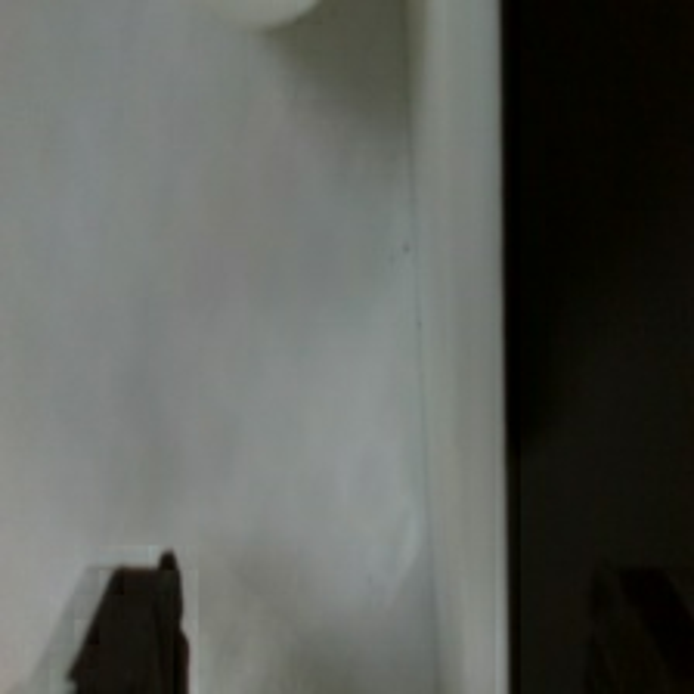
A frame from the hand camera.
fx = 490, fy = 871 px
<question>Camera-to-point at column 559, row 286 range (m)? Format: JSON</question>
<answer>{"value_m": 0.098}</answer>
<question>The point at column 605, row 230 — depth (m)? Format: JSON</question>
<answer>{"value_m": 0.096}</answer>
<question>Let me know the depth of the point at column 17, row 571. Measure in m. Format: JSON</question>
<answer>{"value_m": 0.098}</answer>
